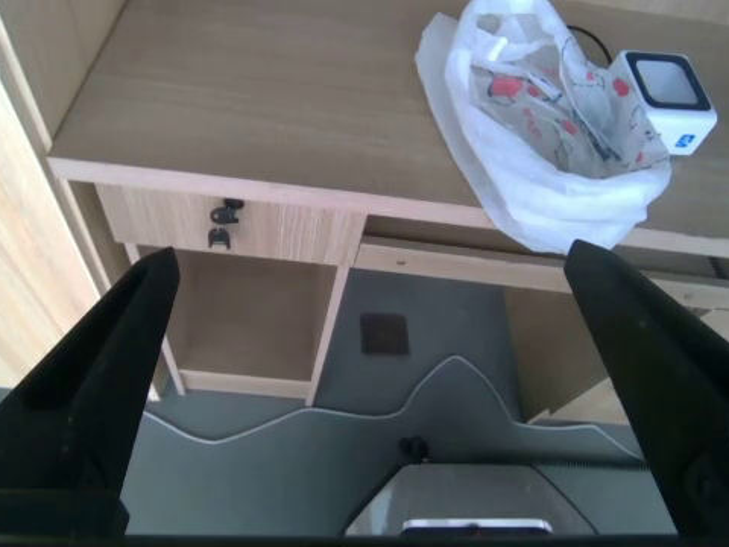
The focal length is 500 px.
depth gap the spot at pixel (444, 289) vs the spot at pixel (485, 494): 49.4 cm.
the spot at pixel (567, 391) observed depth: 102.5 cm.
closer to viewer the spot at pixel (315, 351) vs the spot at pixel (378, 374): The spot at pixel (315, 351).
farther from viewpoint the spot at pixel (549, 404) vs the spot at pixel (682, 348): The spot at pixel (549, 404).
